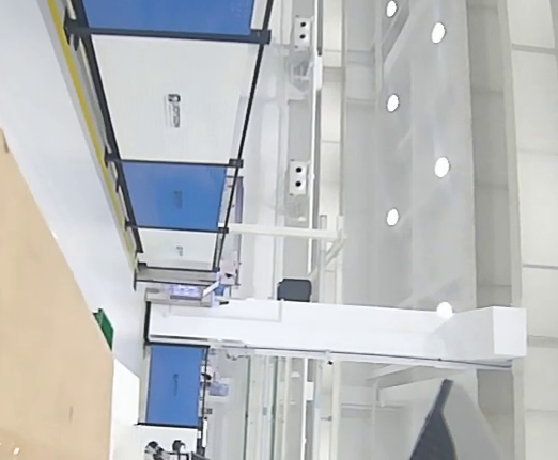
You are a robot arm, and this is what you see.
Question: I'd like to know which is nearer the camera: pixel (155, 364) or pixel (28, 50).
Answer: Pixel (28, 50).

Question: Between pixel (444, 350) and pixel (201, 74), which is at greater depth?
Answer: Pixel (444, 350).

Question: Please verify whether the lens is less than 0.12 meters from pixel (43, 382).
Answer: No.

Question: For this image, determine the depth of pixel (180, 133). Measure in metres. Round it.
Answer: 3.9 meters.

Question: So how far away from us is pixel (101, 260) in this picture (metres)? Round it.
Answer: 4.3 meters.

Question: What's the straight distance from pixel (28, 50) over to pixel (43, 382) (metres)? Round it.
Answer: 2.6 meters.

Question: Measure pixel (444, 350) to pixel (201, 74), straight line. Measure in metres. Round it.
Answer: 3.8 meters.

